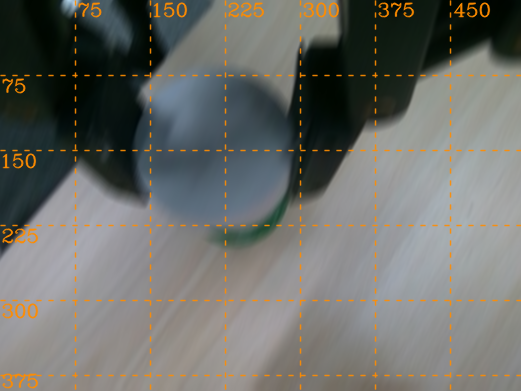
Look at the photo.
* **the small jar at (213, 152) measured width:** 38 mm
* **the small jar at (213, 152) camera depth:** 81 mm
